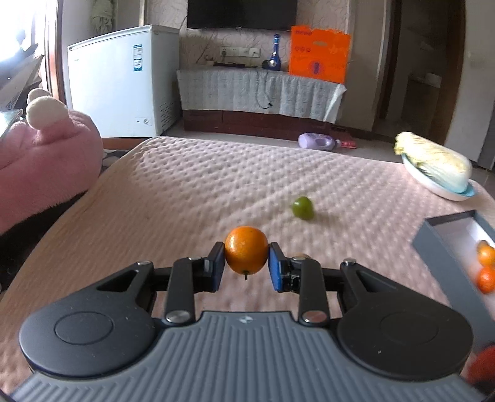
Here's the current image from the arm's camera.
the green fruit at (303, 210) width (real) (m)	0.026
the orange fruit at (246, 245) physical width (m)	0.029
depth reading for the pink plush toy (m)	0.200
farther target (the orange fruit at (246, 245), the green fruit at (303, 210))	green fruit
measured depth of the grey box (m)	0.197
